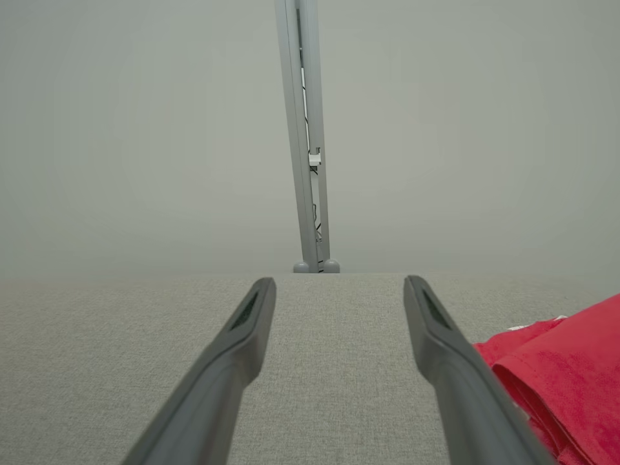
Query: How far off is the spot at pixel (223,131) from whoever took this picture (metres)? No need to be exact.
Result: 0.71
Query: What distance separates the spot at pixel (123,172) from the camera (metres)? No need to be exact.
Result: 0.77
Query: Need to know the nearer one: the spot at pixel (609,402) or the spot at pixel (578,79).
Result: spot at pixel (609,402)
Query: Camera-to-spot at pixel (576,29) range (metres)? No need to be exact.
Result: 0.55
